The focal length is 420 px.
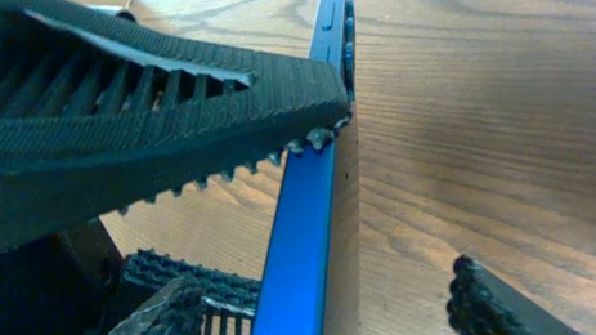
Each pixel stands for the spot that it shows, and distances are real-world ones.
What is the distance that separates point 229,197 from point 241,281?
0.301 m

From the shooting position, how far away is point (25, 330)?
0.325 feet

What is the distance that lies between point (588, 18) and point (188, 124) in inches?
13.74

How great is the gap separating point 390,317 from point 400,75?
210 millimetres

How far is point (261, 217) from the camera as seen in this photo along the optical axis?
396 mm

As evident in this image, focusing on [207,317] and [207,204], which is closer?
[207,317]

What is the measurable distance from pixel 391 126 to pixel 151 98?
0.307m

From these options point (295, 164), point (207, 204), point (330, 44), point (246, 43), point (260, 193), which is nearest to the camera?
point (295, 164)

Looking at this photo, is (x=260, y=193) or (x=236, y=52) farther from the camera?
(x=260, y=193)

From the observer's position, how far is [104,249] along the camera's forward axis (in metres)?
0.139

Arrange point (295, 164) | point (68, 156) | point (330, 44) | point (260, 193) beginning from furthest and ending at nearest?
point (260, 193), point (330, 44), point (295, 164), point (68, 156)

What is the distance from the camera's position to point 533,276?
0.246 meters

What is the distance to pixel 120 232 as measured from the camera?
519mm

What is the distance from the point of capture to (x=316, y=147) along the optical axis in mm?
68

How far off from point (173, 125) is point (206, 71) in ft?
0.058

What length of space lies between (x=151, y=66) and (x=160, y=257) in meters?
0.091

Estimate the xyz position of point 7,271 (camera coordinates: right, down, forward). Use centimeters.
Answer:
(-6.5, 2.3, 9.5)

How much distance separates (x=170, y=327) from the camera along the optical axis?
8.4 cm

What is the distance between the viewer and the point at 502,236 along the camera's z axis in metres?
0.266

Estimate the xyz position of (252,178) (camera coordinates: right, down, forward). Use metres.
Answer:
(-0.045, 0.011, 0.426)

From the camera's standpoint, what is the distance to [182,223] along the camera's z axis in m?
0.458

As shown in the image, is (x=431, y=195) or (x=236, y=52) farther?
(x=431, y=195)

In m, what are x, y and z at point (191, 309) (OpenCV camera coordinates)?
(-0.024, 0.032, 0.097)
